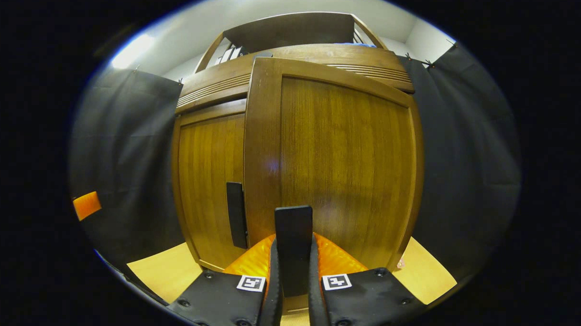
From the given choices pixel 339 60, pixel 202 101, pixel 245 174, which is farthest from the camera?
pixel 202 101

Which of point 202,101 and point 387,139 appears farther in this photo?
point 202,101

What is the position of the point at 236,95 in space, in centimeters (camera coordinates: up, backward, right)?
(15.6, -27.0, -10.9)

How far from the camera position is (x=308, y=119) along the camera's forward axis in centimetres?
15.7

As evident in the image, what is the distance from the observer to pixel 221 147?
28.7cm

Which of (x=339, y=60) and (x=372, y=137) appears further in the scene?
(x=339, y=60)

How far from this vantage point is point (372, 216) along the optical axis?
172mm

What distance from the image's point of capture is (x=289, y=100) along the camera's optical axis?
6.03 inches

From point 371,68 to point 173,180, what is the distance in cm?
53.7

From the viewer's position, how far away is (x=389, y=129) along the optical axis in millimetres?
172

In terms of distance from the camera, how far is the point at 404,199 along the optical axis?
0.597ft

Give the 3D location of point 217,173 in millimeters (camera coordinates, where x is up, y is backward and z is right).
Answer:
(-23, -290, -151)

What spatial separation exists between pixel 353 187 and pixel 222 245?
334 millimetres

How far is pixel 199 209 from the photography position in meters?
0.306

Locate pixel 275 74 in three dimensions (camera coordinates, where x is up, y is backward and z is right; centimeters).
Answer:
(11.6, -14.8, -1.7)

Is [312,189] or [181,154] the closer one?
[312,189]

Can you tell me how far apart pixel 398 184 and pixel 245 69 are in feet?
1.253

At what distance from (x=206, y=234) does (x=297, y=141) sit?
35.0cm

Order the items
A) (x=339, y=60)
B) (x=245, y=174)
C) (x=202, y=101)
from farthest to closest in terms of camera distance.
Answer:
(x=202, y=101), (x=339, y=60), (x=245, y=174)

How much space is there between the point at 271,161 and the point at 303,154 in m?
0.034

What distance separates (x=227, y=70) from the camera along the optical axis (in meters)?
0.285

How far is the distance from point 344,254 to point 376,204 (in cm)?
11.5

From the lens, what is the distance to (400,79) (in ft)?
0.635
